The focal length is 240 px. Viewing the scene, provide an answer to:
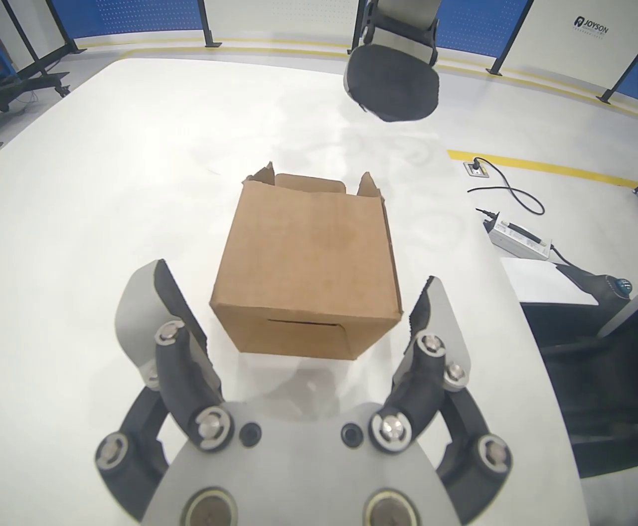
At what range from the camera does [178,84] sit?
1.242 feet

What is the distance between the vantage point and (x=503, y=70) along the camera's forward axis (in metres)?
2.31

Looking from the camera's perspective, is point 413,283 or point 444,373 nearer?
point 444,373

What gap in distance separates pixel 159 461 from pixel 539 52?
3952 millimetres

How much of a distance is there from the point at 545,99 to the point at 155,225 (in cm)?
339.5

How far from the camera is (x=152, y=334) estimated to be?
7.9cm

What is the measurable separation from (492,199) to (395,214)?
1304mm

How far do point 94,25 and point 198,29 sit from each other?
3.578 feet

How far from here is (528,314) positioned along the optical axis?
48.2 centimetres

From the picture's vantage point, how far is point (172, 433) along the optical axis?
5.28 inches

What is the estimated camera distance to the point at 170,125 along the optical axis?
1.014 ft

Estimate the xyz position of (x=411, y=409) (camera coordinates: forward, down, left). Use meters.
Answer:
(0.063, 0.038, -0.029)

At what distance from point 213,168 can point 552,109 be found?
3.12 meters

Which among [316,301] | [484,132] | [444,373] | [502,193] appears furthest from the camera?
[484,132]

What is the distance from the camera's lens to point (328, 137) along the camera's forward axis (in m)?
0.32

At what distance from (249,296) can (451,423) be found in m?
0.08

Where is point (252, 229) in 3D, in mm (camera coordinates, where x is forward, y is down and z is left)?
(113, -18, 25)

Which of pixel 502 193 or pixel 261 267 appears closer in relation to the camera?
pixel 261 267

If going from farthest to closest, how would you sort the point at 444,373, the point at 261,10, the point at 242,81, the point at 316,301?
the point at 261,10
the point at 242,81
the point at 316,301
the point at 444,373

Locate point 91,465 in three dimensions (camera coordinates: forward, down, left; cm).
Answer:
(12.0, 11.2, 12.0)

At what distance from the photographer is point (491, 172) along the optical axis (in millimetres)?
1311

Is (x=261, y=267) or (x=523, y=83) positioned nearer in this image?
(x=261, y=267)

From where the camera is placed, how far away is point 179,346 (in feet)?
0.25
